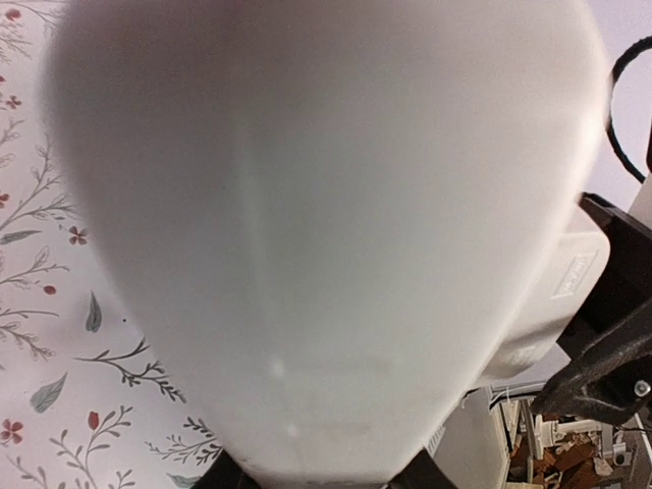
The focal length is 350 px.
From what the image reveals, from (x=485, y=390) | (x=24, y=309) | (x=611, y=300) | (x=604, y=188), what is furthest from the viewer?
(x=485, y=390)

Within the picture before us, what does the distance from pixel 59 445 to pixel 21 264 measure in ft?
0.37

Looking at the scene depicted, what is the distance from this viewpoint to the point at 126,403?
0.18m

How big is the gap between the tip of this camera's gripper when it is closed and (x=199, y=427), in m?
0.17

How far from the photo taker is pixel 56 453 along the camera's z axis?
0.14 meters

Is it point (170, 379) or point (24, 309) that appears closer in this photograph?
point (24, 309)

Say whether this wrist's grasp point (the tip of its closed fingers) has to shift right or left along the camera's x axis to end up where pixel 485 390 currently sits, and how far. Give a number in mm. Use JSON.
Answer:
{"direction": "right", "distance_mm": 391}

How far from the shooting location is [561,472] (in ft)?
9.43

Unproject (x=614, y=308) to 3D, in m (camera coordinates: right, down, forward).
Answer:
(0.133, 0.031, 0.117)

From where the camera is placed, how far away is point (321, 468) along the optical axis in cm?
4.1

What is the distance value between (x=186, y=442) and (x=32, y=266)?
6.20 inches

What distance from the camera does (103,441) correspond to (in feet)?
0.53

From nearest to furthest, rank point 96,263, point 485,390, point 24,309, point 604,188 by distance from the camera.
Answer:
point 24,309, point 96,263, point 604,188, point 485,390

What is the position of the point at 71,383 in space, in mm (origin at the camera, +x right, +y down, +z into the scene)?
(-152, 87, 160)

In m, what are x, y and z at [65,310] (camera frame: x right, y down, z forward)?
(-0.160, 0.044, 0.173)

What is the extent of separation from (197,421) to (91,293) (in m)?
0.12

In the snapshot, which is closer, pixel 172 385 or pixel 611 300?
pixel 611 300

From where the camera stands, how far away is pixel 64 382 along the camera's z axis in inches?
6.18

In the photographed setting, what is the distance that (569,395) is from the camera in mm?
77

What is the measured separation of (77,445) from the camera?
0.15 metres

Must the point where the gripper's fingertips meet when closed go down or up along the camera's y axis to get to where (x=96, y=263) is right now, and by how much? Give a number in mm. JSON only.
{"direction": "up", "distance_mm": 37}

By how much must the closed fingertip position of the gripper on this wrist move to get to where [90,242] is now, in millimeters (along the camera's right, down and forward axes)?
(-157, -50, 106)

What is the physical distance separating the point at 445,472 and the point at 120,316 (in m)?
0.55

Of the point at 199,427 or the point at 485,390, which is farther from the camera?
the point at 485,390

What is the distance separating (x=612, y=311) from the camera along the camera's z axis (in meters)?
0.12

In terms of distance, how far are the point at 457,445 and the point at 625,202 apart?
1.943 feet

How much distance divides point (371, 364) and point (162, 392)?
0.22 metres
